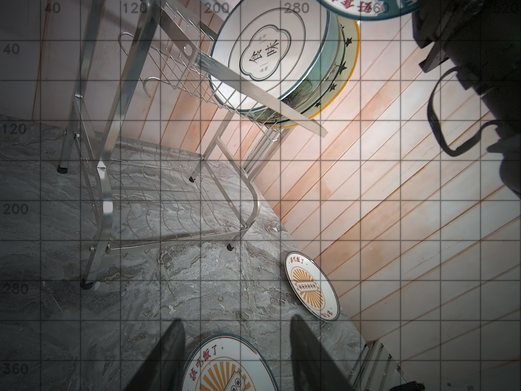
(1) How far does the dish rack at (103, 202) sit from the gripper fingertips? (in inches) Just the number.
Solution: 9.1
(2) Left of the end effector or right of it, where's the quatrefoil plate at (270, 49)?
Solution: right
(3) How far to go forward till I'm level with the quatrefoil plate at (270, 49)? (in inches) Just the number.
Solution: 13.6
